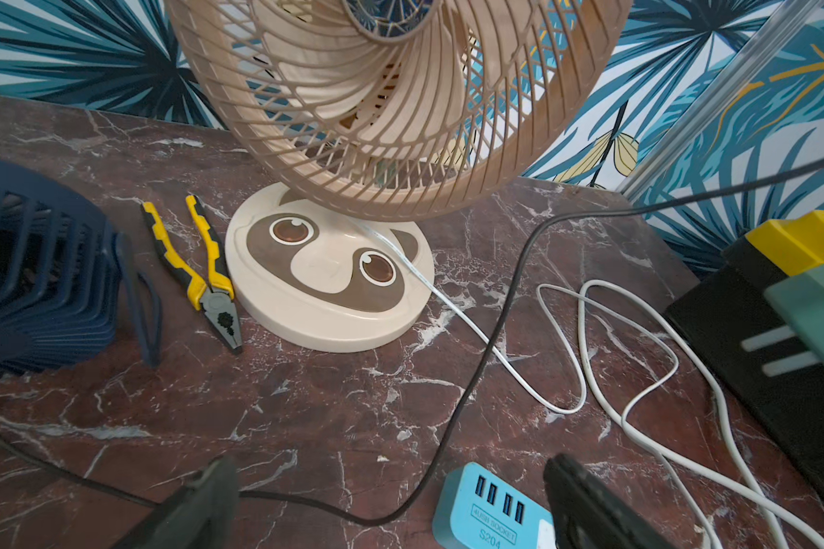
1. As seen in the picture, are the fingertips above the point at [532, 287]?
No.
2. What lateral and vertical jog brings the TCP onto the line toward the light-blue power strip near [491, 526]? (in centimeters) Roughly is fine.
Needs 7 centimetres to the right and 15 centimetres down to point at the light-blue power strip near [491, 526].
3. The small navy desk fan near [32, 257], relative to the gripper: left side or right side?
left
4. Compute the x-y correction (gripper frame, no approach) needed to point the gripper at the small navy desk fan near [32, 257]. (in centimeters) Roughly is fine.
The in-plane displacement from the gripper axis to the small navy desk fan near [32, 257] amounts to 18 centimetres to the left and 3 centimetres up.
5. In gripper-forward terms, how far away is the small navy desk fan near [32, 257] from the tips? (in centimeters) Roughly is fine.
9 centimetres forward.
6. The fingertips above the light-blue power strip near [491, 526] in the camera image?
Yes.
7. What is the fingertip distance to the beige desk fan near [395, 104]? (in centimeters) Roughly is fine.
18 centimetres in a straight line.
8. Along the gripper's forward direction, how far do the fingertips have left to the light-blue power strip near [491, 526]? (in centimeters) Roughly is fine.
6 centimetres or so.
